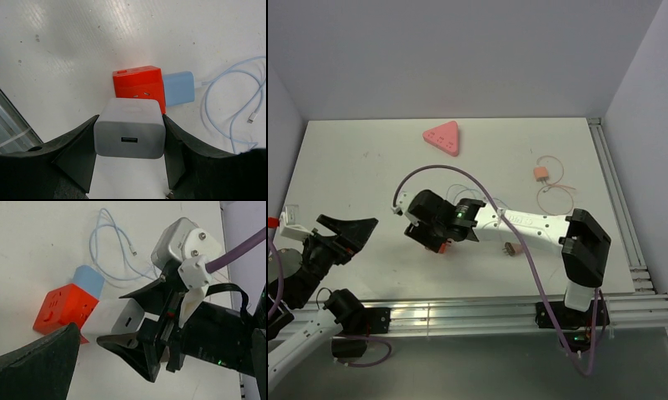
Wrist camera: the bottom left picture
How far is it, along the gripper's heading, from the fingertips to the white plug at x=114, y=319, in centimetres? 11.5 centimetres
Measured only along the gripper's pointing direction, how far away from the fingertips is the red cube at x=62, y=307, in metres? 0.149 metres
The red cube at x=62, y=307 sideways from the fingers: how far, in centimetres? left by 13.9 centimetres
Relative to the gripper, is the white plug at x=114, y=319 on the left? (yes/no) yes
